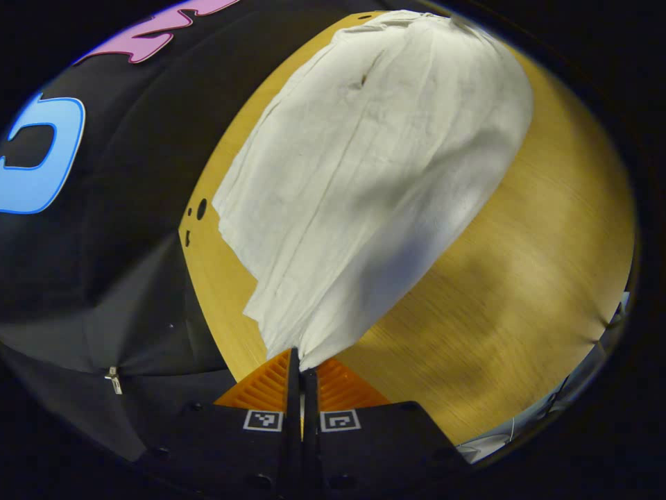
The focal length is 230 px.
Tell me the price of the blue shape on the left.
Can't tell from the photo.
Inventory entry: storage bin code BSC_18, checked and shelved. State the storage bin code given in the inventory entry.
The storage bin code is BSC_18.
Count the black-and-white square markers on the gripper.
Two markers.
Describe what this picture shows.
A gripper holds the end of a piece of white fabric spread over a light wooden surface, with dark material to the left.
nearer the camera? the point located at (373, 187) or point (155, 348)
The point located at (373, 187).
